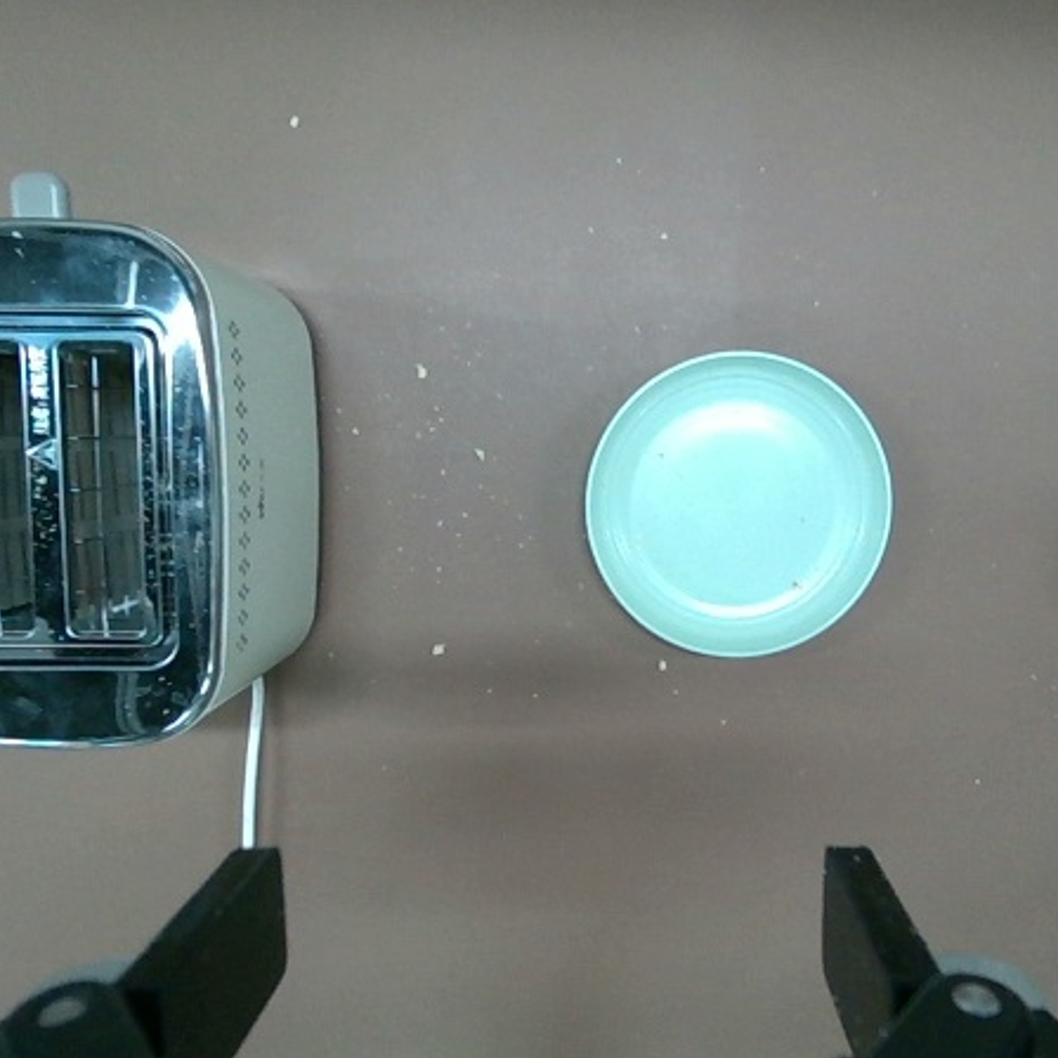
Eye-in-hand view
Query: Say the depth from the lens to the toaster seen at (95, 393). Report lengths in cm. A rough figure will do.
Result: 44 cm.
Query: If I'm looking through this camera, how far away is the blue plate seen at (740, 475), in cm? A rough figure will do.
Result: 61 cm.
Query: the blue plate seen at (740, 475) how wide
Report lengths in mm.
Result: 199 mm.
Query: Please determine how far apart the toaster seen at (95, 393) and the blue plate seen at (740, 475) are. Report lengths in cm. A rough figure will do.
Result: 37 cm.
